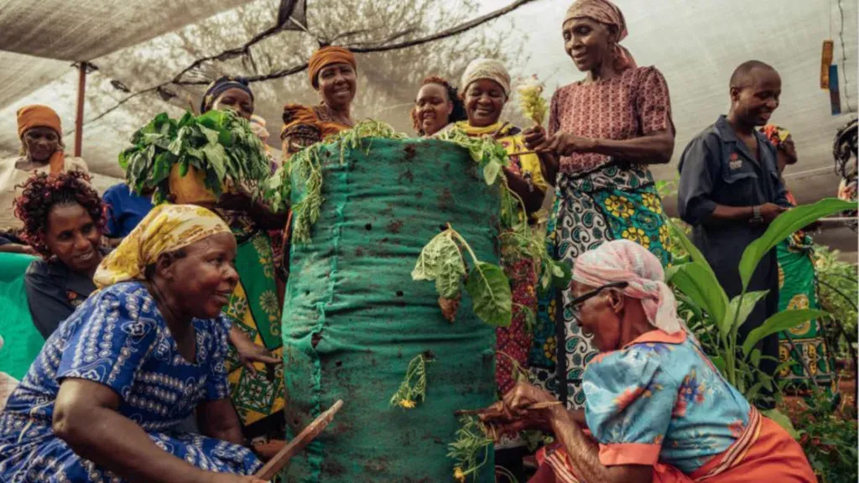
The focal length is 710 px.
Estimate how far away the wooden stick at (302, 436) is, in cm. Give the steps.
Endpoints: (260, 478), (343, 401)
Actual size ≈ 31.5 cm
Size in pixels = sqrt((343 - 260)^2 + (478 - 401)^2) = 113 px
Depth = focal length * actual size / size in pixels = 710 * 31.5 / 113 = 197.9 cm
